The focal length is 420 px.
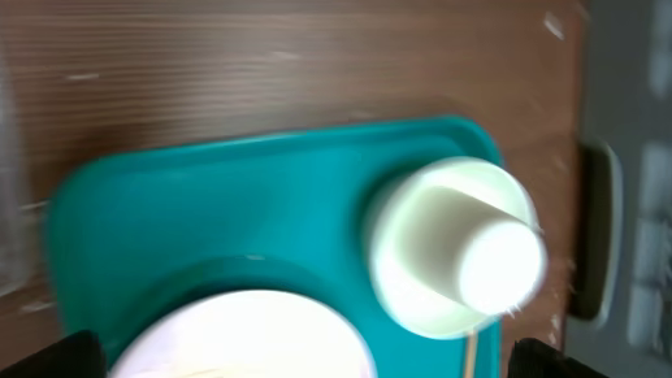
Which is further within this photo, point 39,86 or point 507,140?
point 507,140

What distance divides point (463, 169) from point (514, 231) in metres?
0.052

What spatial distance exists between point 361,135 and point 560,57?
0.179m

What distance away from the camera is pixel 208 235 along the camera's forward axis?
270 millimetres

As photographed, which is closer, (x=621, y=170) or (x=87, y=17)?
(x=87, y=17)

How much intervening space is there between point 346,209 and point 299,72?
98 mm

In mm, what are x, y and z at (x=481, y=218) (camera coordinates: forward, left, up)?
(247, -83, -17)

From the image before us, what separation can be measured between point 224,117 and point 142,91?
5.0 cm

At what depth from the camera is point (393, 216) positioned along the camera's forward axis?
0.260 m

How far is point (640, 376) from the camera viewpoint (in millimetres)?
335

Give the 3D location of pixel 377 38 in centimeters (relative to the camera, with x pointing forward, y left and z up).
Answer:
(29.0, -2.7, 10.1)

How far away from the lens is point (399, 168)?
30.7 cm

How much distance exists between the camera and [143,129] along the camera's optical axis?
0.248 m

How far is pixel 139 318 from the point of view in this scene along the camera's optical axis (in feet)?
0.864

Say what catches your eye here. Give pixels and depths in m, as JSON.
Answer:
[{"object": "cup", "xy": [494, 261], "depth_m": 0.238}]

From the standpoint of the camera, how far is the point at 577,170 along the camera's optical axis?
0.366m

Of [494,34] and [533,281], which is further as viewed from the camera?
[494,34]

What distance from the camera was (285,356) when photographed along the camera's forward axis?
0.293m
